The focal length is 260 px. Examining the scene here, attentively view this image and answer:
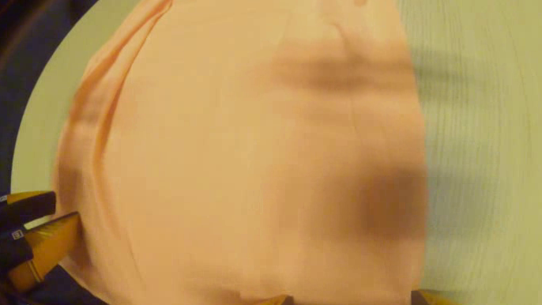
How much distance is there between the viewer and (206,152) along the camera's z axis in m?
0.140

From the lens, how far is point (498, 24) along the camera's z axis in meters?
0.111

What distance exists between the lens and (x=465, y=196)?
9.5cm

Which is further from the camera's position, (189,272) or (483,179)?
(189,272)

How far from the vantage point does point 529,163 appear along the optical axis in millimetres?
85

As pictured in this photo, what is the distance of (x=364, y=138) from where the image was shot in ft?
0.383

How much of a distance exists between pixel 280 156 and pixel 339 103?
4.2 cm

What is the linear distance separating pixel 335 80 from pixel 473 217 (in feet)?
0.360

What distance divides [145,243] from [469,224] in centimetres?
19.1

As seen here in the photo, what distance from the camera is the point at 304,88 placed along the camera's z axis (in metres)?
0.132

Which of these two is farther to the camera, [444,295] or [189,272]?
[189,272]

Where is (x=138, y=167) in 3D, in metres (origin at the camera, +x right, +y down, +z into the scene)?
(-0.091, 0.007, 0.155)

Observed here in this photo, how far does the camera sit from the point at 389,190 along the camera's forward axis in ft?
0.352

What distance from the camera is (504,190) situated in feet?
0.288

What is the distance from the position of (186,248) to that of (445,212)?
0.142 meters

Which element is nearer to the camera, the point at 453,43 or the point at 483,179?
the point at 483,179

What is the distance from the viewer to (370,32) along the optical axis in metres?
0.131

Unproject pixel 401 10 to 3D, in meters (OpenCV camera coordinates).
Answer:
(0.076, -0.116, 0.132)

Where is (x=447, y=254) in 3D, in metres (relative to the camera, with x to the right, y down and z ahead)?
(0.083, 0.055, 0.091)

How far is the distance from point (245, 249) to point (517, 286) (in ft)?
0.521
